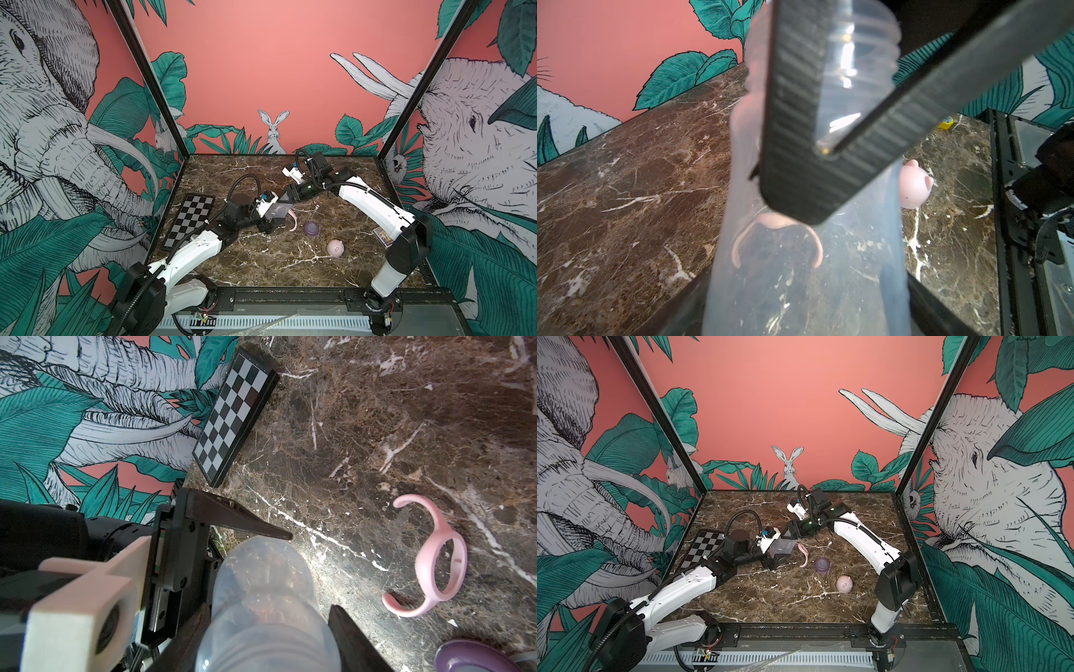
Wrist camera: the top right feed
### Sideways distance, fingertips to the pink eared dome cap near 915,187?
Right: 18 centimetres

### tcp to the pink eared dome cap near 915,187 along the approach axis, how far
~19 centimetres

